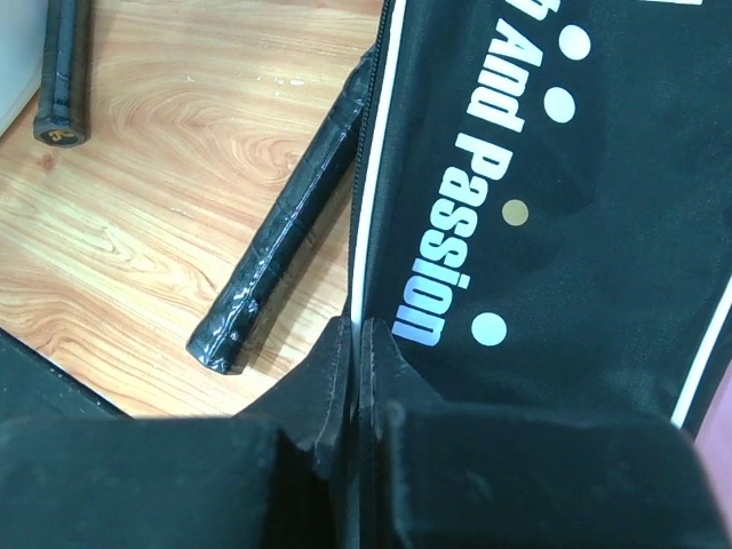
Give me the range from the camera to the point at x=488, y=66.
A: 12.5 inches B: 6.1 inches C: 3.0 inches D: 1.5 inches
B

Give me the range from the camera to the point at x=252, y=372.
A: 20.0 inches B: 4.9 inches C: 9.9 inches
C

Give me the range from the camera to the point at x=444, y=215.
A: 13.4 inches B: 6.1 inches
B

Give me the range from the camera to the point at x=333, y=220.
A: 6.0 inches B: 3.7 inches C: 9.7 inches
C

